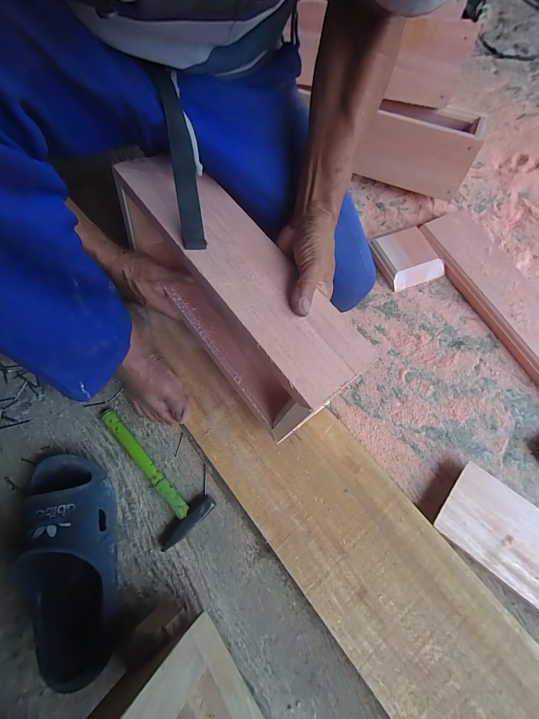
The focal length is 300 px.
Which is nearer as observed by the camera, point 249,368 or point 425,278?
point 249,368

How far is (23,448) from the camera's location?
492 millimetres

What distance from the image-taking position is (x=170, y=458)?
48.6cm

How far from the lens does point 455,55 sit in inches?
20.40

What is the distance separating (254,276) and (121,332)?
0.215 metres

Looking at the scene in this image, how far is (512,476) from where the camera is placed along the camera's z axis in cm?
46.2

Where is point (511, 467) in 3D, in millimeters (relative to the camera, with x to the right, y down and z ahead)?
(377, 168, 467)

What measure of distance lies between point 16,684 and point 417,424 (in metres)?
0.658

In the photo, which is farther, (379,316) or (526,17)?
(526,17)

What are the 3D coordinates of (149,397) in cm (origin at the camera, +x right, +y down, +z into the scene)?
(-18.5, 5.9, 46.1)

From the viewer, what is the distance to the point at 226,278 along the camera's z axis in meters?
0.336

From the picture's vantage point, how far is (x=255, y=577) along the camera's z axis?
0.423m

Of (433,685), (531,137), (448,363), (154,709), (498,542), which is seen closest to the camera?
(154,709)

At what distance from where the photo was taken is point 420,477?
0.465m

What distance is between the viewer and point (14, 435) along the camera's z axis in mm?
498

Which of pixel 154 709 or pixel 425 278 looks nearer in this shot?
pixel 154 709

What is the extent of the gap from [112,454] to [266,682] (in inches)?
14.78

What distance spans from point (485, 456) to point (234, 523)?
403mm

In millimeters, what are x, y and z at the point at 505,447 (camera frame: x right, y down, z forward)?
(375, 140, 477)

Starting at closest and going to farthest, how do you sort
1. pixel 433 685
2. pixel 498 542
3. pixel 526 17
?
pixel 433 685 < pixel 498 542 < pixel 526 17

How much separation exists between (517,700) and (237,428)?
1.500ft

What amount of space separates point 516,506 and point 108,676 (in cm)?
59.5

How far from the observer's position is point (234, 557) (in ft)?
1.418
